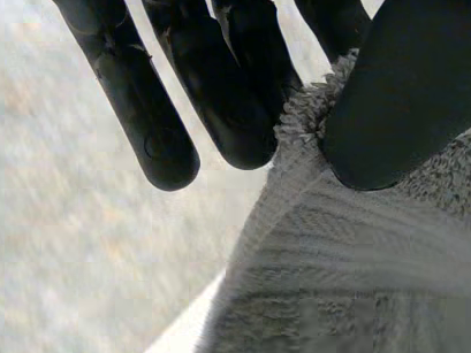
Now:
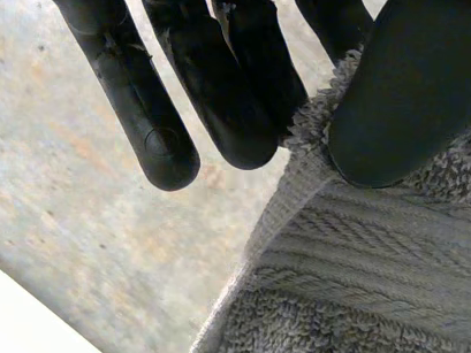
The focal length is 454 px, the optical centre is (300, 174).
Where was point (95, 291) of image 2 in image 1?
out of view
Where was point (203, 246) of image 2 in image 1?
out of view
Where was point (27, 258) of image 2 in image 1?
out of view
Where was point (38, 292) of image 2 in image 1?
out of view
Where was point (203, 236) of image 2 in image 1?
out of view
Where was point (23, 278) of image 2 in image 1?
out of view
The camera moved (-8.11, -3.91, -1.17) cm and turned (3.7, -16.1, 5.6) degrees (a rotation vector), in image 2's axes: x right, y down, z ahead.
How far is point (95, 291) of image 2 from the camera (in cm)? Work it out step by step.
Match in image 1: out of view, so can't triangulate
Depth by eye ≈ 70.4 cm
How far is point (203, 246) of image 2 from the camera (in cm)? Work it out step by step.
Match in image 1: out of view, so can't triangulate
Depth by eye ≈ 72.3 cm
